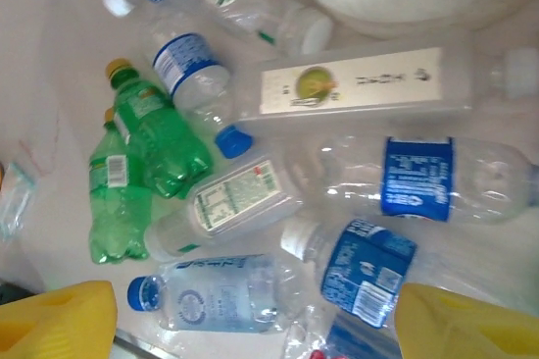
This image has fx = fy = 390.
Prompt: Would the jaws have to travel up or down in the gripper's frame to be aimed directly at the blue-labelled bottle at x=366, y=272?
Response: down

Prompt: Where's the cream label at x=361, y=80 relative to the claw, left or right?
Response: right

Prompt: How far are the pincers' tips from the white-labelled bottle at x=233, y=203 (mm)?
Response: 201 millimeters

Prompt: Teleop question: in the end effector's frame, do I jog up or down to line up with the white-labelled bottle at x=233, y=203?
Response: down

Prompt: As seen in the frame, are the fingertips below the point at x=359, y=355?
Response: no

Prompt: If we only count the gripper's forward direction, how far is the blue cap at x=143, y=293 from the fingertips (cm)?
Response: 19.0 centimeters

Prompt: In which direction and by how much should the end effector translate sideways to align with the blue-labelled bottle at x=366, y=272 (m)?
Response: 0.070 meters to the right

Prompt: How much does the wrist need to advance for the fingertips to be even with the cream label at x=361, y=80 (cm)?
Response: 18.6 centimeters

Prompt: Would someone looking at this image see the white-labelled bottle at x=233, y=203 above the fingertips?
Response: yes

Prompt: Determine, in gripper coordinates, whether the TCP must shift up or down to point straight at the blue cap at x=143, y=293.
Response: down

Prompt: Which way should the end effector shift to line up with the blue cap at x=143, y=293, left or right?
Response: left

